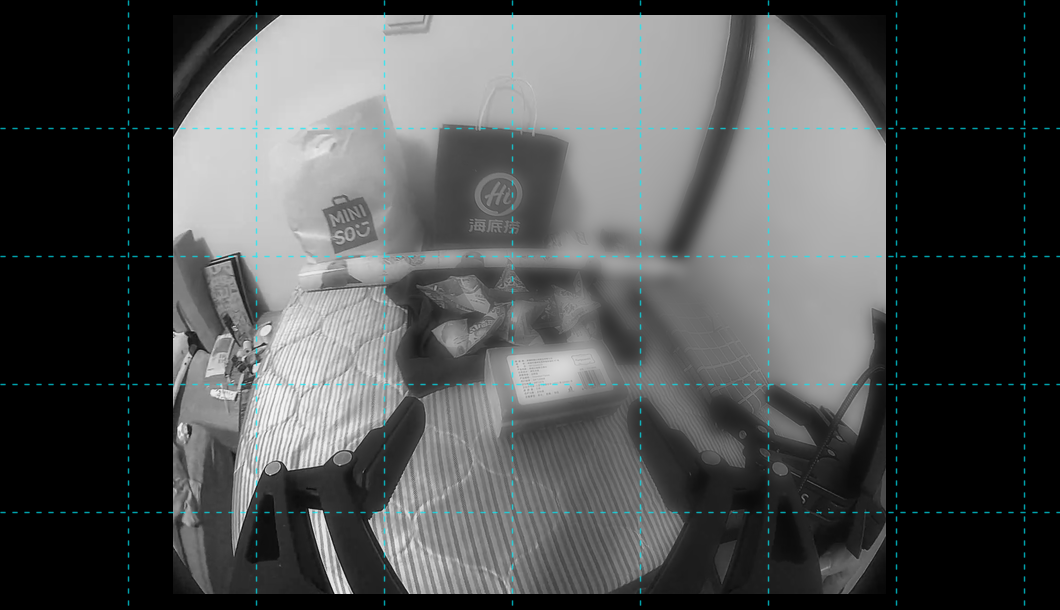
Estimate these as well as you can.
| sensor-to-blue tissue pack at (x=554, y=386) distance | 29 cm |
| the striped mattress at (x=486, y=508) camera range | 22 cm |
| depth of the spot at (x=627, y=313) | 53 cm |
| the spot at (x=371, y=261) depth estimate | 42 cm |
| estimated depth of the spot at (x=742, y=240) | 57 cm |
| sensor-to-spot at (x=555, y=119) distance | 49 cm |
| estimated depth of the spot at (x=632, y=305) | 56 cm |
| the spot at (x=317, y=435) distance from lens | 22 cm |
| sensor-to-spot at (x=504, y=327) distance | 37 cm |
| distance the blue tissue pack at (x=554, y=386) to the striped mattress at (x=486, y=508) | 15 cm |
